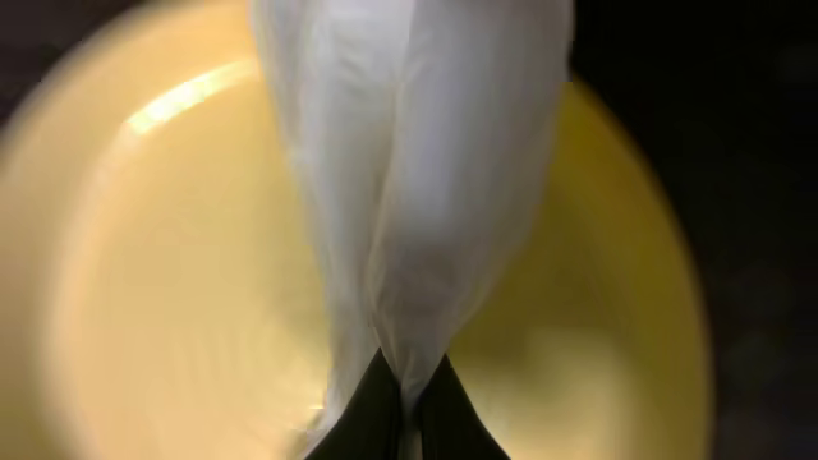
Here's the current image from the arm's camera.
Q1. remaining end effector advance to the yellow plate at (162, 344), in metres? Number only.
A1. 0.024

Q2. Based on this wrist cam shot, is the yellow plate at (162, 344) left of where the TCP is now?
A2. yes

